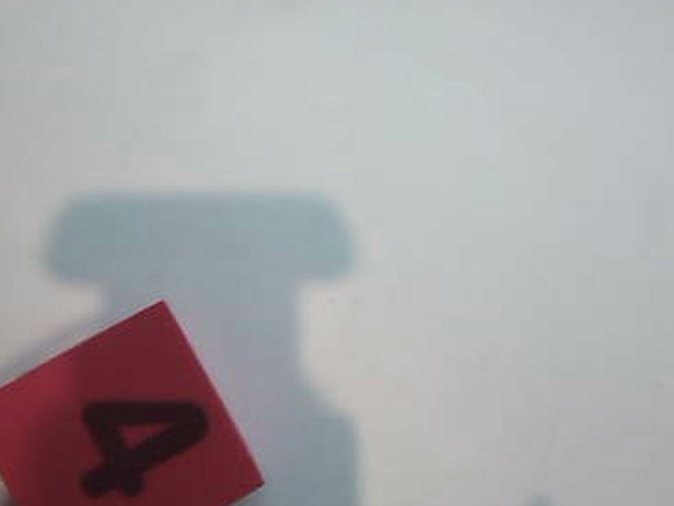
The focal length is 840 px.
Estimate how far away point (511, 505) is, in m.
0.252
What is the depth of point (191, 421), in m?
0.197
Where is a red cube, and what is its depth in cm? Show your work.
Position in the image: (115, 445)
Endpoints: (16, 503), (214, 391)
Size in pixels = √((214 - 16)² + (503 - 391)²) = 227 px
True size ≈ 5.1 cm
Distance = focal length · true size / size in pixels = 840 · 5.1 / 227 = 18.9 cm
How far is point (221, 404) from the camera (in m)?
0.198
